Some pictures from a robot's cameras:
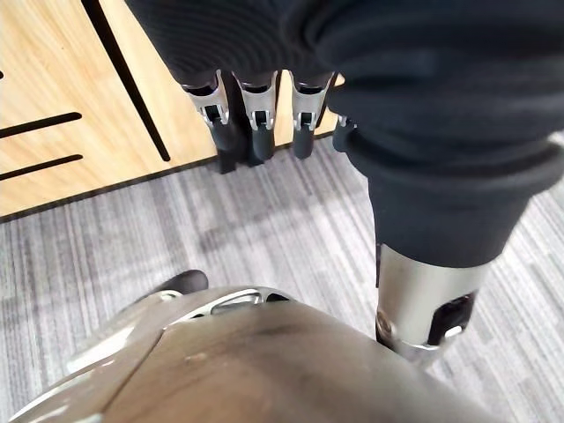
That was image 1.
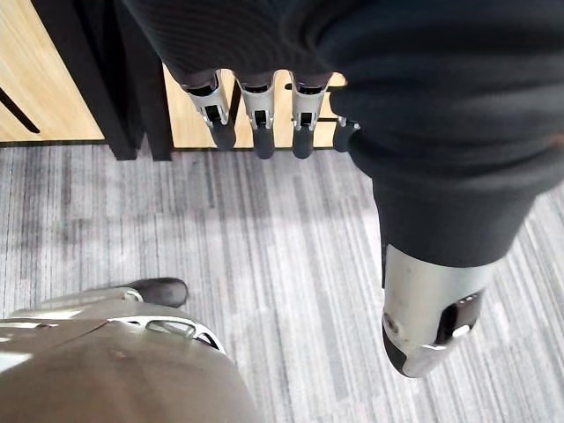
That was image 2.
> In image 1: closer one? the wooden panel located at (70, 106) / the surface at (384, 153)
the surface at (384, 153)
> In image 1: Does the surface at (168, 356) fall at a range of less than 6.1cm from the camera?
no
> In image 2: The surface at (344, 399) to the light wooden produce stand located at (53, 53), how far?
79.3cm
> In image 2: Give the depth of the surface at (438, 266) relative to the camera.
7.3cm
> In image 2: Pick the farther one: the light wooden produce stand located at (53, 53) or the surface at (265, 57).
the light wooden produce stand located at (53, 53)
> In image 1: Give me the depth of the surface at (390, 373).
9.9cm
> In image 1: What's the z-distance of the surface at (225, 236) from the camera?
62.2cm
